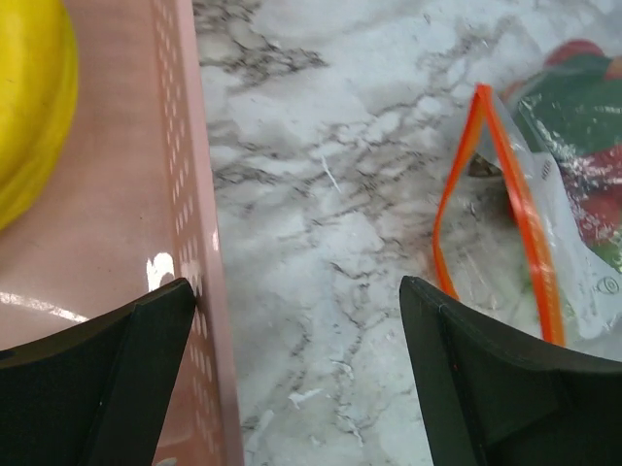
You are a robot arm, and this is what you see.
Only counting the approach direction, the yellow banana is forward of the fingertip plane by 7 centimetres.
For alignment with the yellow banana, the direction of travel is left.
